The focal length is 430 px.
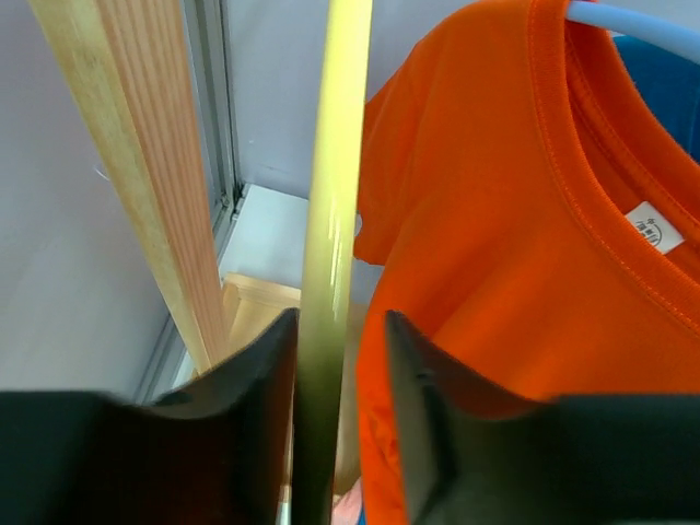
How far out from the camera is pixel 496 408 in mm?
67

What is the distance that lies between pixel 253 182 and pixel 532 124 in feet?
1.67

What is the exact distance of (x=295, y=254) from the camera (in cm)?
62.6

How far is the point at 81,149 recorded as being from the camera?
0.926ft

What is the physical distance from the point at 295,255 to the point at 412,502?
54.6 centimetres

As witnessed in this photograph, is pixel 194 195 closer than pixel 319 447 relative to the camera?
No

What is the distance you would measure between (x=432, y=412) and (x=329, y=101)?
7.6cm

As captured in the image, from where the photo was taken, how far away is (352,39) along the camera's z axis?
0.11 metres

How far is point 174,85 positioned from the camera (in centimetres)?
14.8

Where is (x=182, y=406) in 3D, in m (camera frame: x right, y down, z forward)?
(-0.027, 0.022, 0.068)

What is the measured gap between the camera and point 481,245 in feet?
0.93

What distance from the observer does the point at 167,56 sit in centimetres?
13.7

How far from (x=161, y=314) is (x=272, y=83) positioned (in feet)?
1.04

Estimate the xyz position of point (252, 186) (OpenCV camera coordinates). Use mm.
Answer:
(-155, -124, 663)

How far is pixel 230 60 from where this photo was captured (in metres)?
0.46

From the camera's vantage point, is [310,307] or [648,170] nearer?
[310,307]

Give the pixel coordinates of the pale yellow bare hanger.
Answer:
(334, 219)

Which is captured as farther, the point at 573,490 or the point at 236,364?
the point at 236,364
